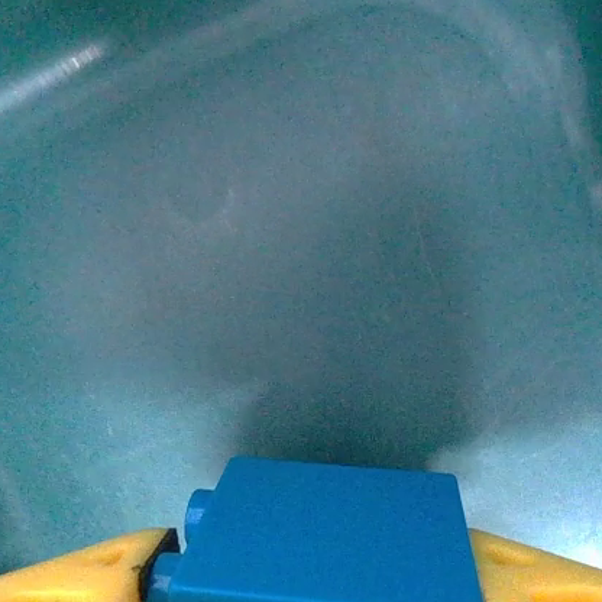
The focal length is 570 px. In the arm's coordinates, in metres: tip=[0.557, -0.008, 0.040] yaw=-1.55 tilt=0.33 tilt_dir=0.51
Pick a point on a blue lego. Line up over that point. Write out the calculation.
Blue lego: pixel (326, 546)
Going straight down, the gripper lands at: (307, 556)
Error right in the picture: about 0.005 m
Error up in the picture: about 0.011 m
Picture right, in the arm's axes = (cos(yaw), sin(yaw)) = (cos(-1.55), sin(-1.55)) = (0.021, -1.000)
Picture up, in the arm's axes = (-sin(yaw), cos(yaw)) = (1.000, 0.021)
Move = error right * picture right + error up * picture up = 0.005 * (0.021, -1.000) + 0.011 * (1.000, 0.021) = (0.011, -0.005) m
Target = tip + move = (0.557, -0.008) + (0.011, -0.005) = (0.568, -0.013) m
Distance to move = sqrt(0.011^2 + (-0.005)^2) = 0.012 m
Lined up already (within 0.02 m)? 0.012 < 0.02, so yes
